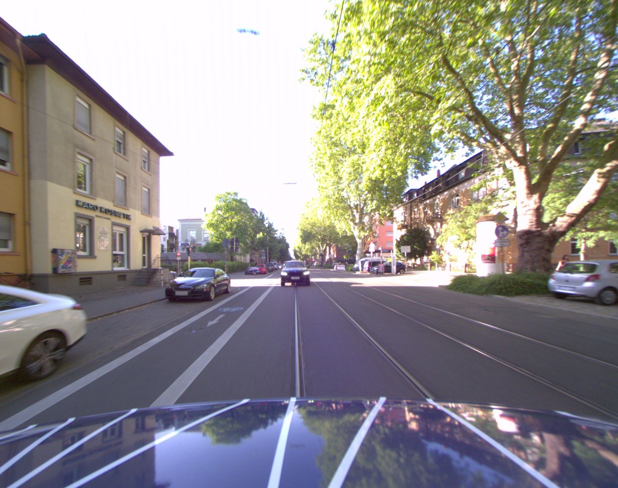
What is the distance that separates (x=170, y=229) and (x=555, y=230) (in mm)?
76612

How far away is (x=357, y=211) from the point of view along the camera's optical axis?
4584 centimetres

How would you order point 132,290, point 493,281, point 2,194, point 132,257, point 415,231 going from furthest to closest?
point 415,231, point 132,257, point 132,290, point 493,281, point 2,194

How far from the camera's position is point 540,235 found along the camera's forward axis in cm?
1243

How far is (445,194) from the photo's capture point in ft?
136

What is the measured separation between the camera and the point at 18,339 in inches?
122

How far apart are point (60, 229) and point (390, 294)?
15.3 meters

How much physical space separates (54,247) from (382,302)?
13.9 m

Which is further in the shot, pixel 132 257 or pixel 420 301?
pixel 132 257

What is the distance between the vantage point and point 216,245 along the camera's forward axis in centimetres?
4295

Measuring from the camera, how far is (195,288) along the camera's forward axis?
10.2 meters

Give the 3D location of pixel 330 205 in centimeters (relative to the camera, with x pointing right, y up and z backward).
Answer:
(300, 572, -4087)

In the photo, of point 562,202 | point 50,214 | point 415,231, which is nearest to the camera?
point 50,214

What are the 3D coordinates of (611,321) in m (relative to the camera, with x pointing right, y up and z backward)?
(8.19, -2.15, -7.59)

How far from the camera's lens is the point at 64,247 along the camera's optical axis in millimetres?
10908

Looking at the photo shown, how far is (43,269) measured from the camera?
32.8 ft

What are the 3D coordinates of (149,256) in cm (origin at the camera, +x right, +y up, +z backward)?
(-1113, -90, -1769)

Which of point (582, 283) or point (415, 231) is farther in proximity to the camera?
point (415, 231)

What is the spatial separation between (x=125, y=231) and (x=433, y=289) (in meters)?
18.5

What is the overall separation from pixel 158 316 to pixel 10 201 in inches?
304

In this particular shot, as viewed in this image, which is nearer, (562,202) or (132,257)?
(132,257)

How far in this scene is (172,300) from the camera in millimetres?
9860

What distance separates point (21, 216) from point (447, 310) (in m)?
16.4
